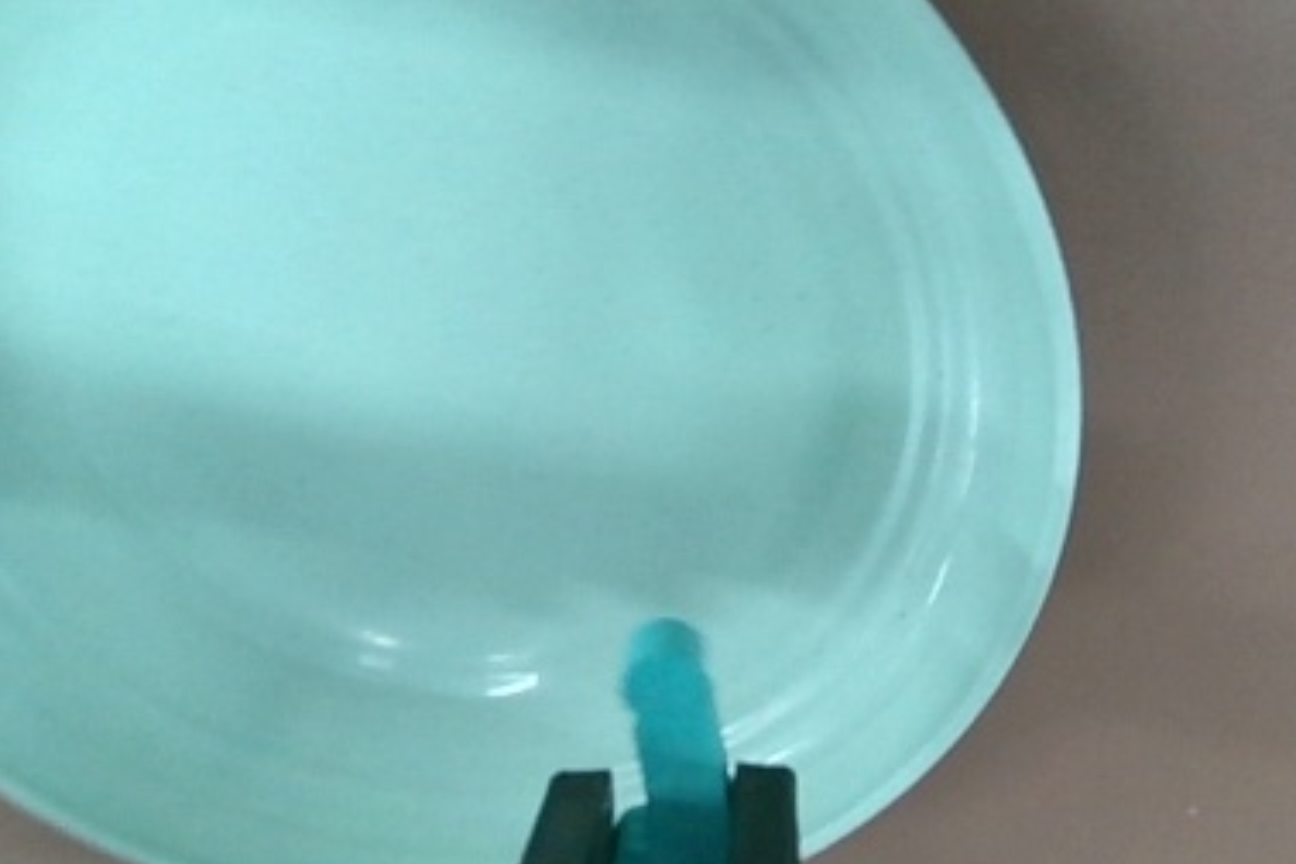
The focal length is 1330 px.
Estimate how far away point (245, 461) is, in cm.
21.6
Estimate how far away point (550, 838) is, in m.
0.14
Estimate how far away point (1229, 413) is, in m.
0.21
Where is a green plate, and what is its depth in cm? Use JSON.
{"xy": [265, 265], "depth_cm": 20.0}
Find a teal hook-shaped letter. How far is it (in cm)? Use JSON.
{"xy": [666, 745], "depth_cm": 15.0}
